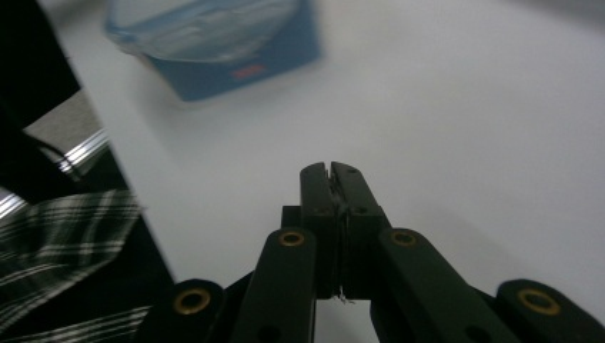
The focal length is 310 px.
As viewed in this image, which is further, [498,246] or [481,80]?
[481,80]

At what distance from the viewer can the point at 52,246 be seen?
266 mm

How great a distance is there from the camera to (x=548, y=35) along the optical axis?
179mm

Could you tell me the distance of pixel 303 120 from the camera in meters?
0.19

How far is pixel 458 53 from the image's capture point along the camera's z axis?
187 mm

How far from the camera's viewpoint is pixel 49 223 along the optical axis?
0.28m

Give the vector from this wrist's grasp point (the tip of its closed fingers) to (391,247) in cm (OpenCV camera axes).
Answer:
(1.1, 1.0, -4.5)

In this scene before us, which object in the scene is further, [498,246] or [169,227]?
[169,227]

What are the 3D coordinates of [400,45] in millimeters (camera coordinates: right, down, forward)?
(64, -82, 201)

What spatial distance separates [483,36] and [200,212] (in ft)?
0.66

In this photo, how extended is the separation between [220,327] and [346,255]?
36 millimetres

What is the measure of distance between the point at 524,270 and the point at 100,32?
0.37 m

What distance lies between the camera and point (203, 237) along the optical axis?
0.17 m

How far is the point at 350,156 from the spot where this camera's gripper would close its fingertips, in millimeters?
65

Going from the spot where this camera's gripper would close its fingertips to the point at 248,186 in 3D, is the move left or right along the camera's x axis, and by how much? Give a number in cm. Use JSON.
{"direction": "left", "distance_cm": 3.9}

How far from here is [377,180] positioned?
0.16m

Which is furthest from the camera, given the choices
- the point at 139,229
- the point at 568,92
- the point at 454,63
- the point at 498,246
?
the point at 139,229

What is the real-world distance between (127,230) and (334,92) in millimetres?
205

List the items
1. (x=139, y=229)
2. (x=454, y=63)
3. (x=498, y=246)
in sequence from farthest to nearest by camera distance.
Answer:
(x=139, y=229), (x=454, y=63), (x=498, y=246)

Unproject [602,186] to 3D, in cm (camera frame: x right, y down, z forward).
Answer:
(13.3, 0.7, 13.6)

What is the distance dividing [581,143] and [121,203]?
1.053 feet

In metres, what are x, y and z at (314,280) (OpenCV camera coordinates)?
(0.003, 0.022, 0.061)

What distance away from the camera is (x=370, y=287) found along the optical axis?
0.08 m

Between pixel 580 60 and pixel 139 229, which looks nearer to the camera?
pixel 580 60

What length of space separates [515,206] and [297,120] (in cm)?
12.2

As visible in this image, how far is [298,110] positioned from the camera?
0.20m

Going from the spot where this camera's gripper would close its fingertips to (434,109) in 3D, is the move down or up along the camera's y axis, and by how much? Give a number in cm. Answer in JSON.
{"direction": "up", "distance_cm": 4.1}
